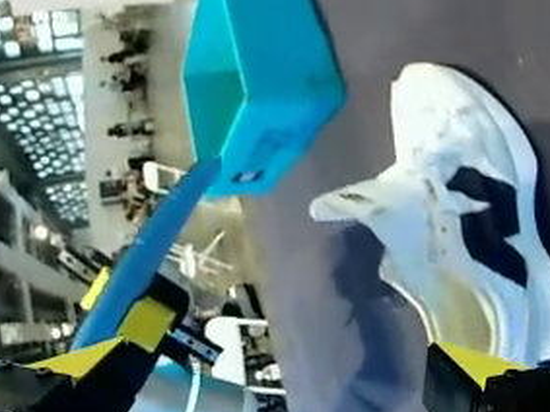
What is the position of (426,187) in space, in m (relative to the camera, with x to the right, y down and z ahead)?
(0.109, -0.013, 0.279)

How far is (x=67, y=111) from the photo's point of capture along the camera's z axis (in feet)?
21.189

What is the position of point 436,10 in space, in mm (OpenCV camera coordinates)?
(157, -190, 344)

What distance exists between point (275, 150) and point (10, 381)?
579mm

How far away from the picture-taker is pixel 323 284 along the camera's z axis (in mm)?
662

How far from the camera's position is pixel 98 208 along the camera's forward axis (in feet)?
20.818

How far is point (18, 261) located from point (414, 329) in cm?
737.6

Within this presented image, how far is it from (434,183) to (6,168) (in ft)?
25.947

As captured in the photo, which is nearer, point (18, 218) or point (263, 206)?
point (263, 206)

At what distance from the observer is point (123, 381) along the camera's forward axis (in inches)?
4.13

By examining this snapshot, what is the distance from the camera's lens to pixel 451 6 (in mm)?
324

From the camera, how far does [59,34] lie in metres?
5.753

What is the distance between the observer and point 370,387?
0.560 m

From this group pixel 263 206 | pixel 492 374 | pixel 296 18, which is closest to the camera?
pixel 492 374

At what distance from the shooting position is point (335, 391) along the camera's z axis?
67.4 cm

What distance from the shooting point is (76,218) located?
22.384 feet

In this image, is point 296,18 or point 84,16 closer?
point 296,18

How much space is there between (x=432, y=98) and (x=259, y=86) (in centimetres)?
23.6

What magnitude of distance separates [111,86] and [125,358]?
7.061 m

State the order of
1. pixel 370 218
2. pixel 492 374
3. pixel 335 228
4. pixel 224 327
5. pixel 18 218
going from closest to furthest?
pixel 492 374 < pixel 370 218 < pixel 335 228 < pixel 224 327 < pixel 18 218

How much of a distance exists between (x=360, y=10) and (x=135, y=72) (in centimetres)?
668.0

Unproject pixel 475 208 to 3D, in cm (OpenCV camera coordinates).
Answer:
(14.2, 0.3, 26.7)

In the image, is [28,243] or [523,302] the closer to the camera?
[523,302]
